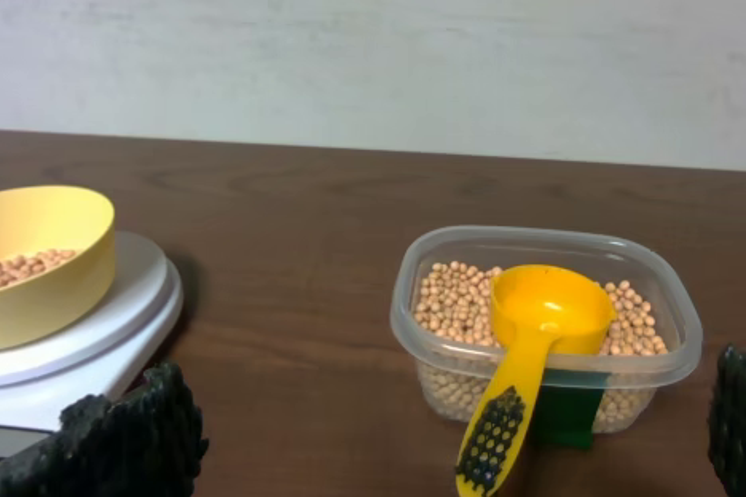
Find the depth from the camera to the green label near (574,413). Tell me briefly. Close to 263 mm.
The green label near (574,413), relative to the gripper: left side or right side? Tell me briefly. My answer: right.
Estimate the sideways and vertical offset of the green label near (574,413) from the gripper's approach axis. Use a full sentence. The gripper should go 67 mm to the right and 123 mm down.
